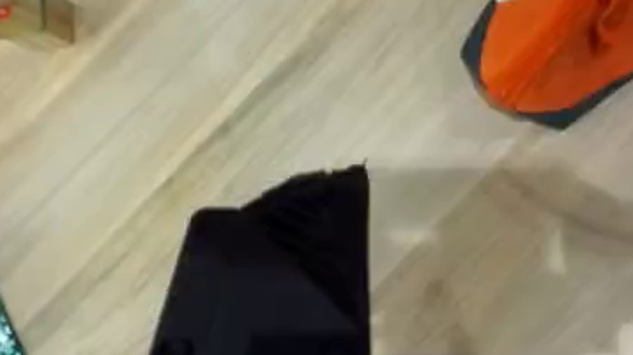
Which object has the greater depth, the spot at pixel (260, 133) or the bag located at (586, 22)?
The spot at pixel (260, 133)
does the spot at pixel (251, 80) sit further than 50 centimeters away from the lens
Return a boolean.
False
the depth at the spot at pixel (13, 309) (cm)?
42.3 centimeters
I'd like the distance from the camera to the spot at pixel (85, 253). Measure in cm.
41.5 centimeters
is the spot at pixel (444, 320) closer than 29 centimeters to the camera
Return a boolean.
False
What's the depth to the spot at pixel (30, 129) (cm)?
42.7 centimeters
